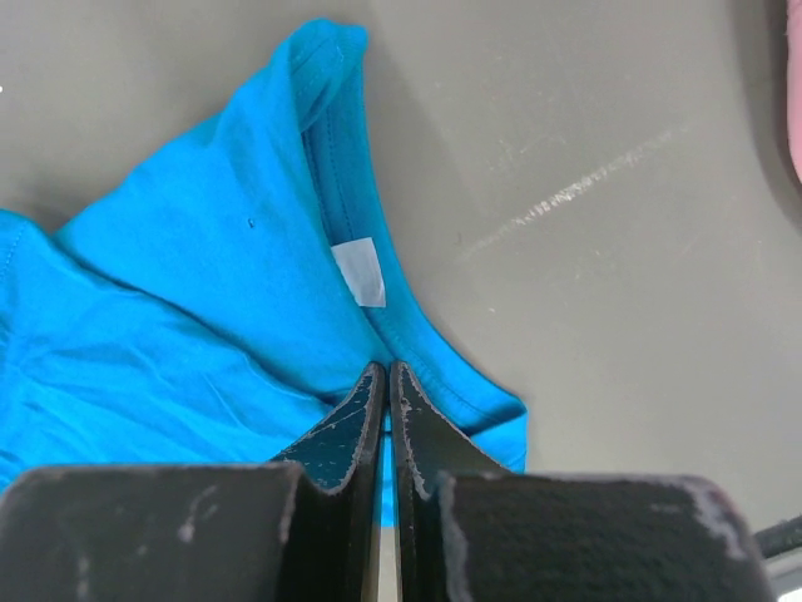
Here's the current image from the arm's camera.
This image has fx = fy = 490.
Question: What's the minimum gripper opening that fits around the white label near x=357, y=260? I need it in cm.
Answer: 1.4 cm

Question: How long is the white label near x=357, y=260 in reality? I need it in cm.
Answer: 2.6 cm

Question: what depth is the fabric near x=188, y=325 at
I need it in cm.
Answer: 19.0 cm

